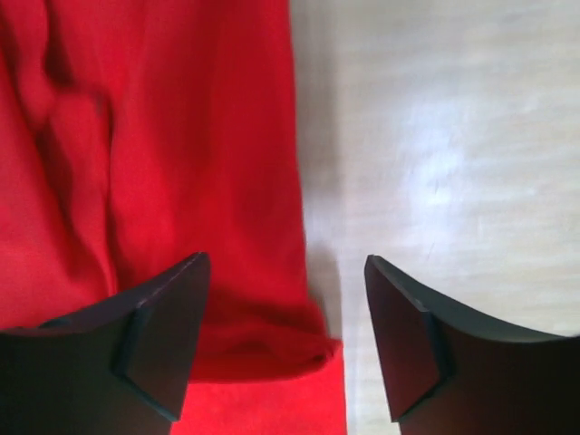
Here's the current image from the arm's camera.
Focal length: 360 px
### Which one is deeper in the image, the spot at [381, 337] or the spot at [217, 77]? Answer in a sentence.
The spot at [217, 77] sits farther back.

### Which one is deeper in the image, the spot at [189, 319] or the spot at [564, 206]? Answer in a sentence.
The spot at [564, 206] sits farther back.

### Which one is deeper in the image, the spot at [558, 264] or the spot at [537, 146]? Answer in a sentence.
The spot at [558, 264] sits farther back.

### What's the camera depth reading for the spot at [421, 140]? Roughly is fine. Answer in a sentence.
The camera is 7 inches from the spot at [421, 140].

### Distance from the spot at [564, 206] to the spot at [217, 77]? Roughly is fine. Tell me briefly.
Somewhere around 7 inches.

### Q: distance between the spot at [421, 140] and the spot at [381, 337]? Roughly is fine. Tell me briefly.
roughly 4 inches

